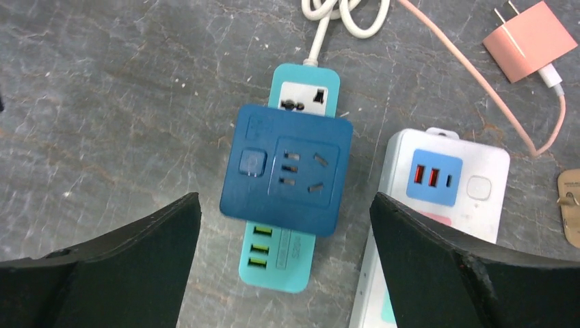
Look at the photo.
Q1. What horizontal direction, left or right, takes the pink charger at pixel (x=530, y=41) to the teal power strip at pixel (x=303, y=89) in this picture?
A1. left

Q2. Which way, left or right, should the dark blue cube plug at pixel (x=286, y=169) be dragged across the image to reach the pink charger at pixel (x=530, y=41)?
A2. right

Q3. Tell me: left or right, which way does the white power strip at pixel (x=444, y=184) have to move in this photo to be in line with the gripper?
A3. left

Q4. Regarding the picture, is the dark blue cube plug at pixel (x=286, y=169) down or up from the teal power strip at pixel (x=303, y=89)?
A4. down

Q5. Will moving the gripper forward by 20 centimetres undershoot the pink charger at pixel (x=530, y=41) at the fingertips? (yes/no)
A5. no

